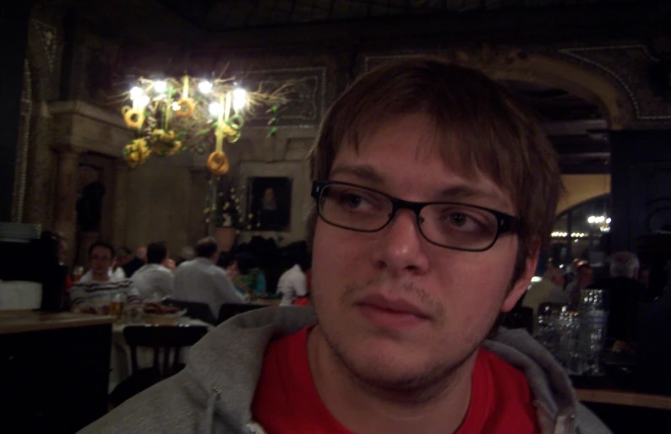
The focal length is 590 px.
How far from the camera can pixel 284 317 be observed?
129 cm

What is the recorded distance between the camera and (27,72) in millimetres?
7762

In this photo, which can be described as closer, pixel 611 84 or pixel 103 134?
pixel 611 84

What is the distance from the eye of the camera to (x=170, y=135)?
16.7 ft

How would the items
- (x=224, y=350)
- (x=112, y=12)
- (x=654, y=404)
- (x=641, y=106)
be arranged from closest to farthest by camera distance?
1. (x=224, y=350)
2. (x=654, y=404)
3. (x=641, y=106)
4. (x=112, y=12)

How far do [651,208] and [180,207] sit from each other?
23.5 ft

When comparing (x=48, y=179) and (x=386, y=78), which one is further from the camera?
(x=48, y=179)

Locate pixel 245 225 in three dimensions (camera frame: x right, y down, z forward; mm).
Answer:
(-1341, 120, 8797)

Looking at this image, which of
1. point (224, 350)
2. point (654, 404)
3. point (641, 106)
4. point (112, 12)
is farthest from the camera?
point (112, 12)

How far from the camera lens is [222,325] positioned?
1147 millimetres

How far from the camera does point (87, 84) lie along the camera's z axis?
8.22m

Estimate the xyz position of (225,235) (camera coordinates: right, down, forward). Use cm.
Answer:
(-150, 26, 801)

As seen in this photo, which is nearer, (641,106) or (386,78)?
(386,78)

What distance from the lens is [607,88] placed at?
22.7ft

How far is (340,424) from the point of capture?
1040 millimetres

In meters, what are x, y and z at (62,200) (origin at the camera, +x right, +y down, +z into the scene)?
(-3.74, -0.23, 8.10)

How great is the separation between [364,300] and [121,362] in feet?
12.0

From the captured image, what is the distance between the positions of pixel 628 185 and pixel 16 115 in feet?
20.4

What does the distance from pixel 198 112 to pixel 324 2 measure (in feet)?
10.3

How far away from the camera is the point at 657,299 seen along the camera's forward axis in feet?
6.99

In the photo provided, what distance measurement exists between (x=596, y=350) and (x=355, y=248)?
5.42ft

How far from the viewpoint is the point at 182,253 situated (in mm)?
9023

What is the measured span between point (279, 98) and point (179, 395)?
643 centimetres
